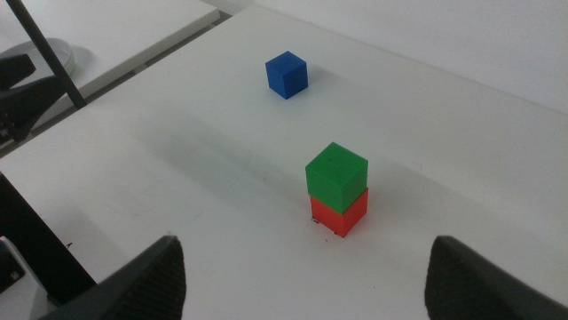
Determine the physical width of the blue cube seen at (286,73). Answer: ~0.074 m
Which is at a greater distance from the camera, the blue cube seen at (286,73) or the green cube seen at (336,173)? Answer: the blue cube
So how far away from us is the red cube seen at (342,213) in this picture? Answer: ~0.455 m
